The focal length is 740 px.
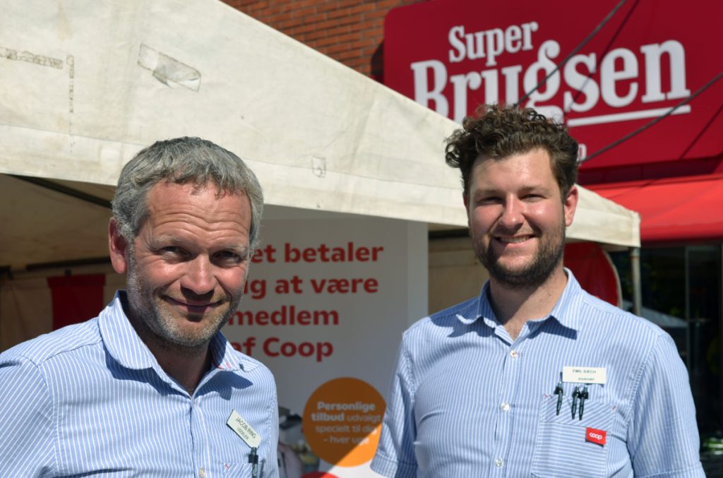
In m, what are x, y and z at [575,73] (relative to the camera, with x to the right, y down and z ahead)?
(2.08, -1.62, 7.23)

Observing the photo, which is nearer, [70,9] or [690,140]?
[70,9]

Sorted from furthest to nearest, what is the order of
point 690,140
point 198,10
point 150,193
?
point 690,140 → point 198,10 → point 150,193

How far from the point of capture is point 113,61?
2.24 m

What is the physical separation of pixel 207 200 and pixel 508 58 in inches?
254

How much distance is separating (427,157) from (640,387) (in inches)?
64.0

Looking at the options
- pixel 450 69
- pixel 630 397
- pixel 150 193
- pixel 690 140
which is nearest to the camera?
pixel 150 193

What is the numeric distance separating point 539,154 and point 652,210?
4.46 metres

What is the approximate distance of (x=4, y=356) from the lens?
58.6 inches

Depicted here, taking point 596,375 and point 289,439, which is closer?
point 596,375

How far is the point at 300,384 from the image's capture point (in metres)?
3.66

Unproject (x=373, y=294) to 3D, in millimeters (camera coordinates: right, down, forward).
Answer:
(60, 272, 3617)

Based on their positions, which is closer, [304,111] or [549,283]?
[549,283]

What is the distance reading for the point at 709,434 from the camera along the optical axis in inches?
318

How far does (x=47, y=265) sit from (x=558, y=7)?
5.33 m

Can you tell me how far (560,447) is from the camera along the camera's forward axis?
1.86m

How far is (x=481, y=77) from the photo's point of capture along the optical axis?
764 cm

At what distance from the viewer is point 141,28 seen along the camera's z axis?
2.31 metres

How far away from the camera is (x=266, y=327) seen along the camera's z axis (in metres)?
3.72

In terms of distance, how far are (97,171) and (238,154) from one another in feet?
1.81

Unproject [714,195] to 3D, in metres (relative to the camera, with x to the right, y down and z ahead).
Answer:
(2.86, -0.35, 6.01)

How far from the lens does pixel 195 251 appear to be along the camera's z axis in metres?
1.60

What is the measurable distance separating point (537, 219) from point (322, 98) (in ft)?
3.82
